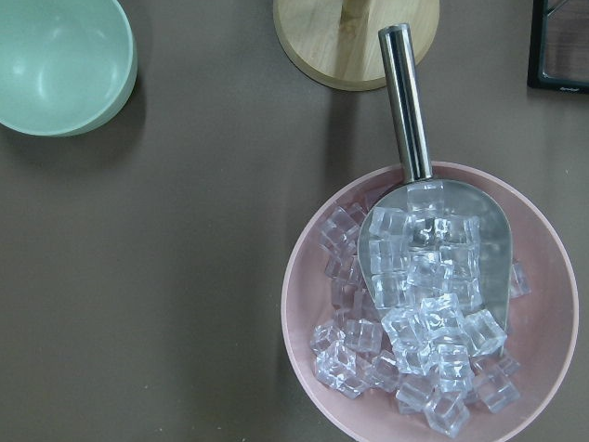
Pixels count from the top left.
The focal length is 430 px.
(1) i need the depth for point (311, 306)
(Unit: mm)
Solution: 351 mm
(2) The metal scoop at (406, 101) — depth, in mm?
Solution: 261 mm
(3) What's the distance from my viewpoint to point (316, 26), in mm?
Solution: 384 mm
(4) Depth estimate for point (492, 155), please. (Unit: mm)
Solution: 388 mm
